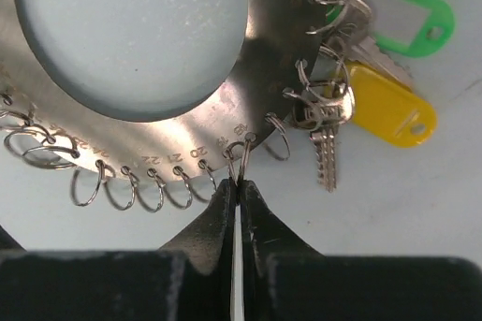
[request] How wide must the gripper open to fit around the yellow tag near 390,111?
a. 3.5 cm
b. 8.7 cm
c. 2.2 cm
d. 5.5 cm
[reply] c. 2.2 cm
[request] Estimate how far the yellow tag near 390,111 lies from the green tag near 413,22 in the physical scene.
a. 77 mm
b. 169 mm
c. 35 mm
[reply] c. 35 mm
